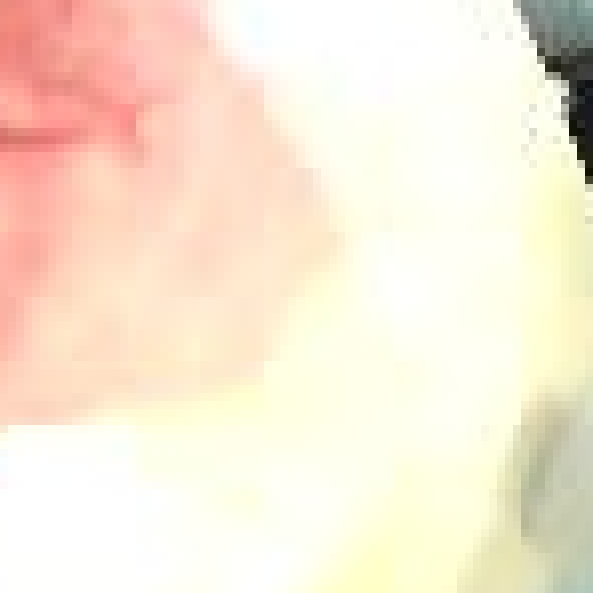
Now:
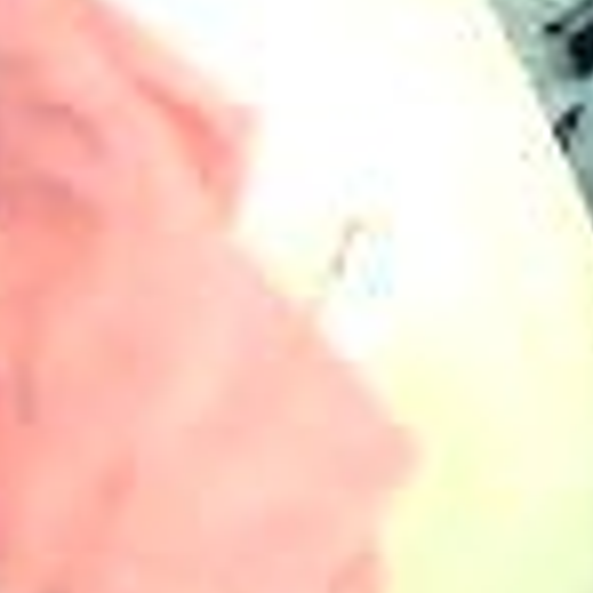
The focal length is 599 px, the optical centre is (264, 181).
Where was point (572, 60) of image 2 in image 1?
out of view
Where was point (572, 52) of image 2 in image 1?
out of view
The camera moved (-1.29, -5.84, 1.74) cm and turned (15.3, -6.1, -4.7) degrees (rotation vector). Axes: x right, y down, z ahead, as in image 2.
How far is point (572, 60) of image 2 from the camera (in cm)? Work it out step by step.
Match in image 1: out of view, so can't triangulate
Depth ≈ 161.4 cm
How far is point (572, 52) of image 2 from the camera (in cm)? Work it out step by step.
Match in image 1: out of view, so can't triangulate
Depth ≈ 159.4 cm
